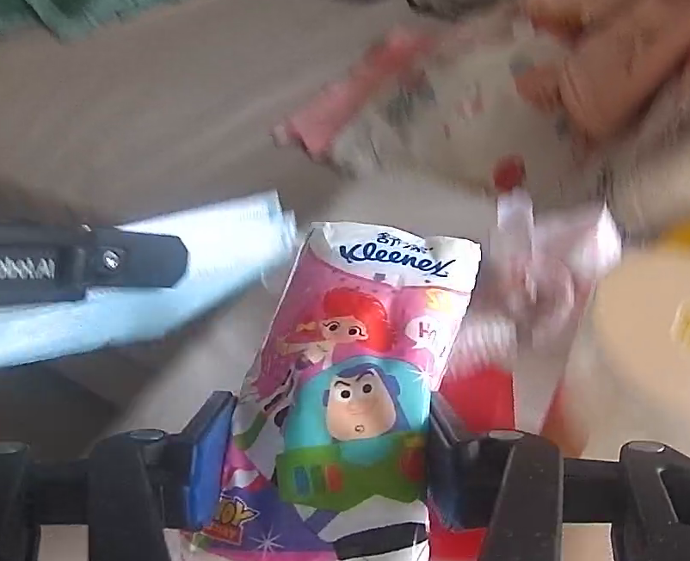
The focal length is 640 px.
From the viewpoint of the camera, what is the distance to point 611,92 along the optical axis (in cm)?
38.4

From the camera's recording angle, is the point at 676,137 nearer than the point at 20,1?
Yes

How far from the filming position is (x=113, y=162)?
0.564 meters

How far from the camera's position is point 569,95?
0.409 m

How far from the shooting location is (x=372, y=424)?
0.397 feet

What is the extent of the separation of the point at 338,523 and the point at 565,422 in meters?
0.097

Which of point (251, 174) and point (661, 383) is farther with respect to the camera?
point (251, 174)

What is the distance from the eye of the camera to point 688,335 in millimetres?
163

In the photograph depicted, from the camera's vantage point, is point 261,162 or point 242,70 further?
point 242,70

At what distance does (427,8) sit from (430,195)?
1.904 ft

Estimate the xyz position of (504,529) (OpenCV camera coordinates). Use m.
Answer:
(0.019, 0.029, 0.070)

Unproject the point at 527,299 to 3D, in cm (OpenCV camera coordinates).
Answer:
(8.0, 0.9, 27.2)

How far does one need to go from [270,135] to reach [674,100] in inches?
13.99

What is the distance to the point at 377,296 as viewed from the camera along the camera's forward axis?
5.02 inches

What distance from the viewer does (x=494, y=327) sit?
10.66 inches

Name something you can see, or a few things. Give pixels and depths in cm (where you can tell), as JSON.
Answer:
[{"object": "pink cartoon-printed tissue pack", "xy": [360, 389], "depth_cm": 12.4}, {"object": "beige sofa", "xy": [58, 105], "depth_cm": 64.4}, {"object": "mask", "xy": [110, 311]}]

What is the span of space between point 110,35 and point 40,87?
0.142 meters

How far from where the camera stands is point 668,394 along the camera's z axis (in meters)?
0.149
